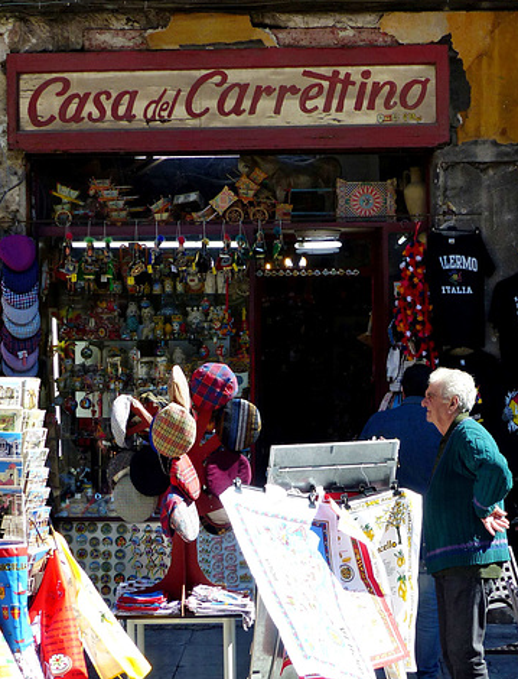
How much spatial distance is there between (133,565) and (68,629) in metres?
3.68

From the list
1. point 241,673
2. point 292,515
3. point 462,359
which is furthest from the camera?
point 462,359

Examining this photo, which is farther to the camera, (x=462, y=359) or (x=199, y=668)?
(x=462, y=359)

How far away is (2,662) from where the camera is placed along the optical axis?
533cm

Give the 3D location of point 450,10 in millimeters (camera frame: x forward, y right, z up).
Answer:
(9328, 1483, 2537)

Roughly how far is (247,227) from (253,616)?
378 cm

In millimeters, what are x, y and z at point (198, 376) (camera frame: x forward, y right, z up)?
(6698, -342, -208)

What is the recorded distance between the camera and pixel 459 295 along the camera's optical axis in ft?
29.6

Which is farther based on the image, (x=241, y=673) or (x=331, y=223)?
(x=331, y=223)

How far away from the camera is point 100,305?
31.3ft

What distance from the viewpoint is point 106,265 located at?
371 inches

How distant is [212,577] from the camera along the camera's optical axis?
343 inches

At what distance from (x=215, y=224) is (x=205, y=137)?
674 millimetres

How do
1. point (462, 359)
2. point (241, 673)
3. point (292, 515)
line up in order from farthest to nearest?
1. point (462, 359)
2. point (241, 673)
3. point (292, 515)

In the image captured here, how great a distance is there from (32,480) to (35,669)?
0.96 m

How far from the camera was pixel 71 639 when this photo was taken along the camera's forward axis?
569cm

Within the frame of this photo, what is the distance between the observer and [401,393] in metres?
8.97

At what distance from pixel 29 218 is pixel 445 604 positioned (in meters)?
4.97

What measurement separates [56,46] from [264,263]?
236 cm

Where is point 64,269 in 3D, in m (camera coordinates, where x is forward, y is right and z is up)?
(9.42, -1.55, 0.56)

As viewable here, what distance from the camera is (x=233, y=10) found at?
9.35 meters

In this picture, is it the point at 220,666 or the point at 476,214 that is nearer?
the point at 220,666

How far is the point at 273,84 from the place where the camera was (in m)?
9.28
